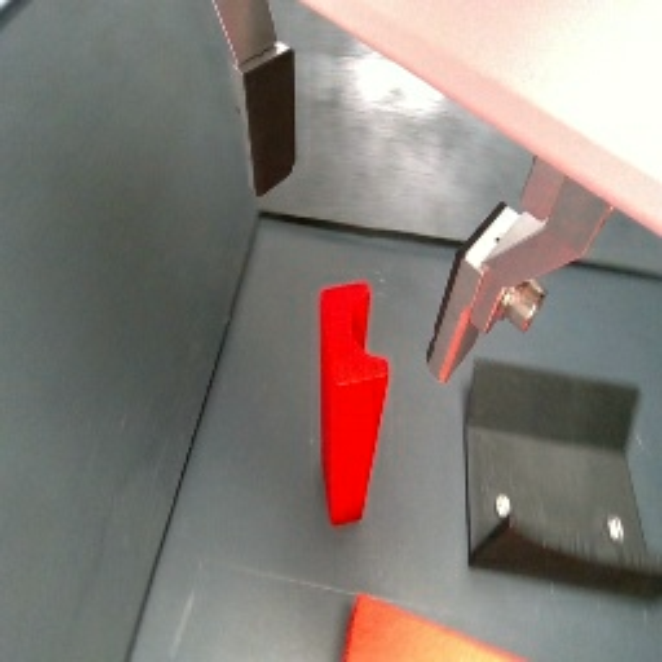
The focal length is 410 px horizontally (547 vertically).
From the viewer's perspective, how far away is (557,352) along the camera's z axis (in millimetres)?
350

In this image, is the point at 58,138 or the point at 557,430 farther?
the point at 557,430

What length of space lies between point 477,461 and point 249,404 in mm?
178

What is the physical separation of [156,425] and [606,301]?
400 mm

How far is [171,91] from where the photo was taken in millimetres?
354

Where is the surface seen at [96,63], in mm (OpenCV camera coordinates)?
(-172, -154, 304)

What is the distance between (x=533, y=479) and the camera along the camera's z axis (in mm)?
293

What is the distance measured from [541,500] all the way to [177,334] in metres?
0.28

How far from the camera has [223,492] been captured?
29.6cm

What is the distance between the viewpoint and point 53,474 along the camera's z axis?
23.3 centimetres

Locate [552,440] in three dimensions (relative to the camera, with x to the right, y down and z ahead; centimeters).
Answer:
(17.4, 6.1, 30.6)

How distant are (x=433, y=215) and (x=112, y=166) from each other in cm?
28.0

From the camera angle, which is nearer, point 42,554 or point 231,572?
point 42,554

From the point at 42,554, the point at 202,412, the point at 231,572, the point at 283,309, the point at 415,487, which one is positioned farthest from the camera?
the point at 283,309

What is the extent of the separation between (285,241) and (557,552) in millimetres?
295

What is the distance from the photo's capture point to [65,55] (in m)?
0.29

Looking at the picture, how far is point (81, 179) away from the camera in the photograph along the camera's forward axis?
279mm

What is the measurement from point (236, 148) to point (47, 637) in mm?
329

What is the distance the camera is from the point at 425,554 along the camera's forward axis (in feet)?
0.91

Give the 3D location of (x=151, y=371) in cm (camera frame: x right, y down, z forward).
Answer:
(-12.4, 2.0, 29.2)

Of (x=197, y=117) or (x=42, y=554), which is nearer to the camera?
(x=42, y=554)

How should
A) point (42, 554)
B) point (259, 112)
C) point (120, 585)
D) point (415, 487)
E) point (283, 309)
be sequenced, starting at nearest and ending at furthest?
point (259, 112), point (42, 554), point (120, 585), point (415, 487), point (283, 309)

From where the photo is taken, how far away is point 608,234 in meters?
0.38
